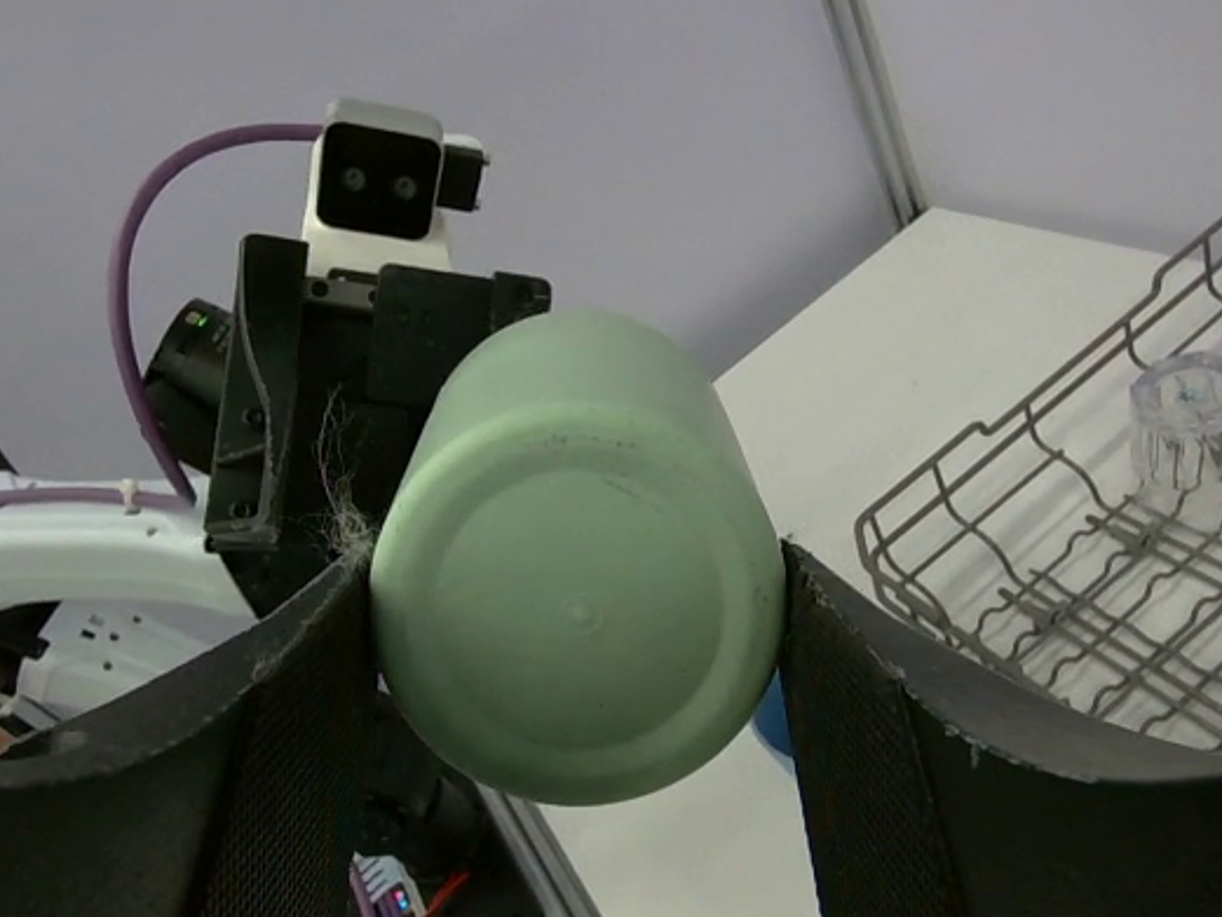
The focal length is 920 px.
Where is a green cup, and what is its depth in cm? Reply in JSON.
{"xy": [580, 571], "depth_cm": 12.6}
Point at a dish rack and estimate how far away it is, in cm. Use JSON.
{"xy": [1016, 547], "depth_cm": 64.2}
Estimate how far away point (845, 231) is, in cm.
104.1
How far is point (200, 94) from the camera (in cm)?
70.4
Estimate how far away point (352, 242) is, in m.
0.331
